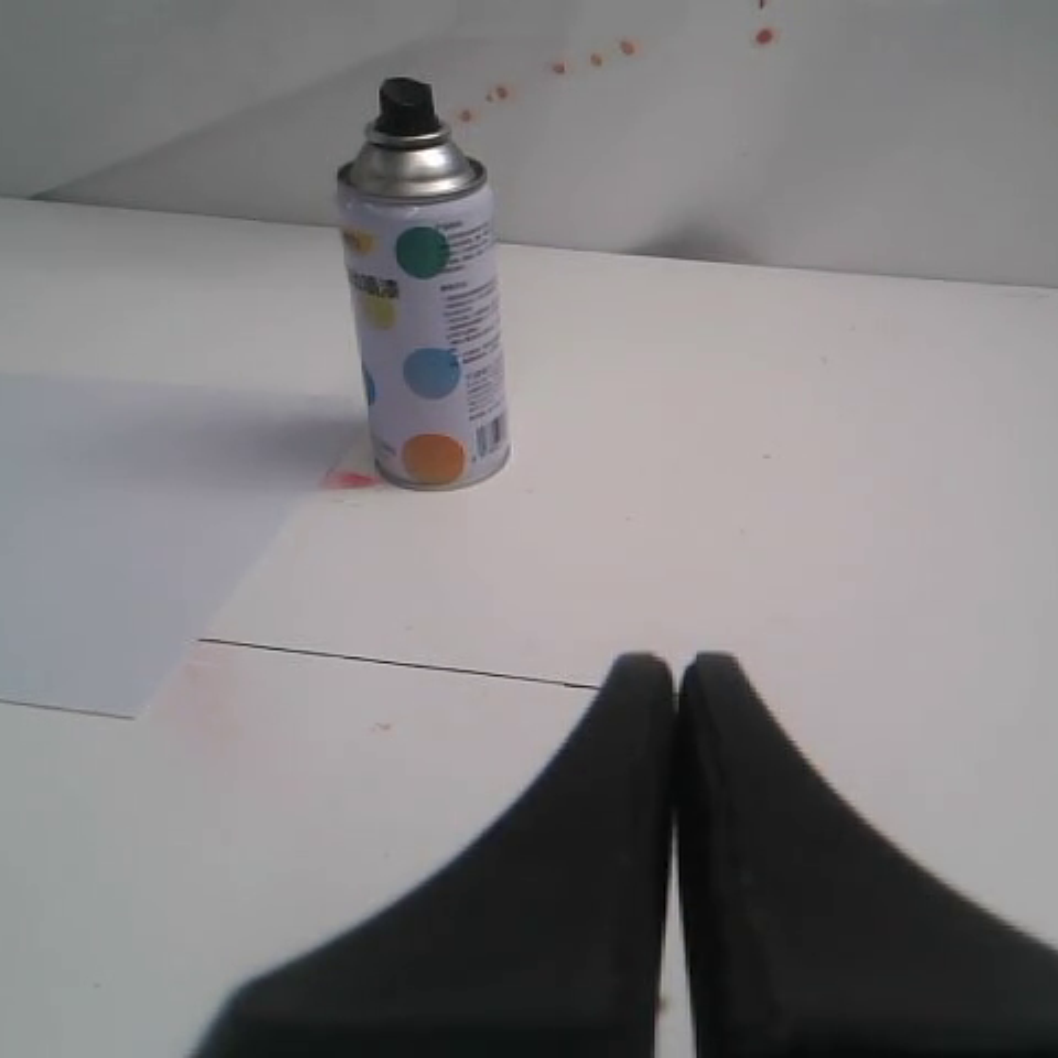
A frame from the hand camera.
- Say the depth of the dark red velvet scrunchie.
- Can't see any dark red velvet scrunchie
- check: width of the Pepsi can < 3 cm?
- Not in this picture
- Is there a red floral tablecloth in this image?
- No
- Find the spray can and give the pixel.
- [422, 327]
